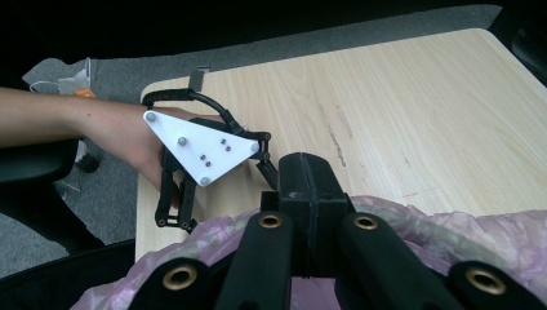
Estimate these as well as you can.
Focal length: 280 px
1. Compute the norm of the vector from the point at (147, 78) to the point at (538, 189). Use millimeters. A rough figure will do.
~1500 mm
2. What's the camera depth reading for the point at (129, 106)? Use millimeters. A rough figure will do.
~284 mm
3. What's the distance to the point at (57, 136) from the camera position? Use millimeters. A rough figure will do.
~290 mm
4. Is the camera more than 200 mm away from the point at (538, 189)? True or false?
true
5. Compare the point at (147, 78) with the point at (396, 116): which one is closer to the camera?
the point at (396, 116)
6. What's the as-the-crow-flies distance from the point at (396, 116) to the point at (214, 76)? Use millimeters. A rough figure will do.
~283 mm
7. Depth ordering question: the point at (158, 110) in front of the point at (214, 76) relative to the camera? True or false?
true
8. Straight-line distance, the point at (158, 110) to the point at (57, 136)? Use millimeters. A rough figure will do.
~109 mm
